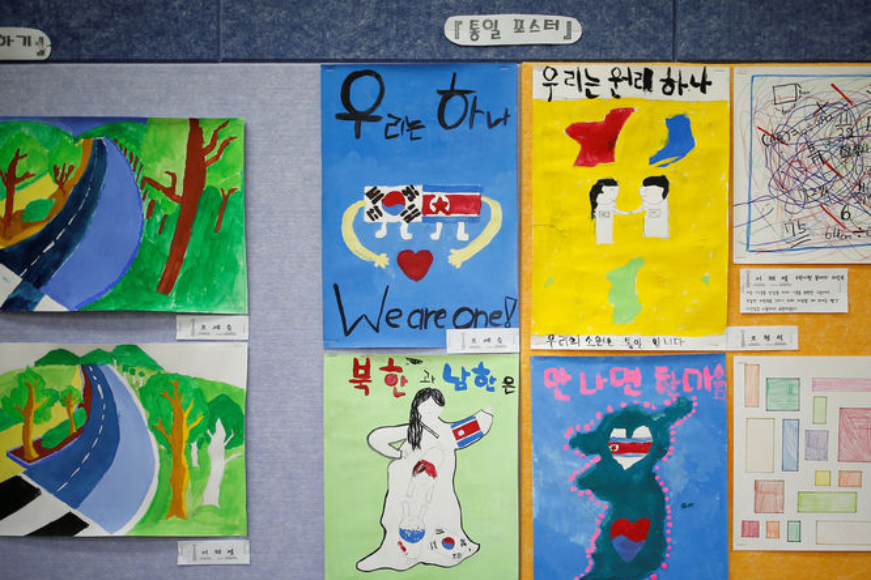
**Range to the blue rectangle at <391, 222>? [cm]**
I'd estimate 97.6 cm.

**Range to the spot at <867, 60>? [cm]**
I'd estimate 98.9 cm.

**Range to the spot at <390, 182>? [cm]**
I'd estimate 97.8 cm.

